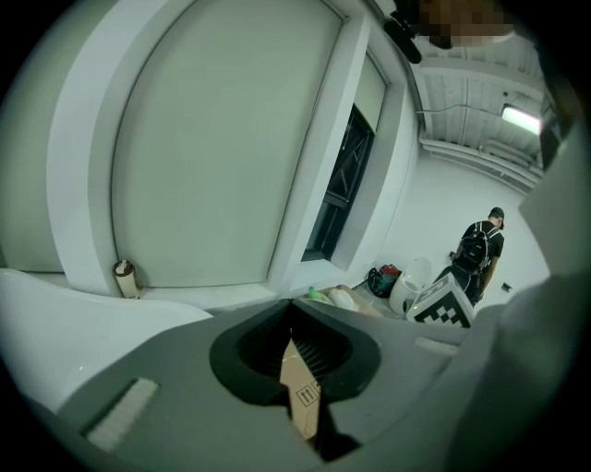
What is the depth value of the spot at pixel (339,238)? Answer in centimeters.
144.5 cm
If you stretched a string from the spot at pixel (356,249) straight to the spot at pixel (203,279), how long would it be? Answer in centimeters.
129.5 cm
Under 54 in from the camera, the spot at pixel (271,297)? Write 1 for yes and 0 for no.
1
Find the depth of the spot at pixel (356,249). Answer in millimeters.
1306 mm
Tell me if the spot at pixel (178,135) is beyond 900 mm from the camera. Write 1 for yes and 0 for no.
0
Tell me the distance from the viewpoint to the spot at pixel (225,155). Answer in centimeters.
50.3 cm
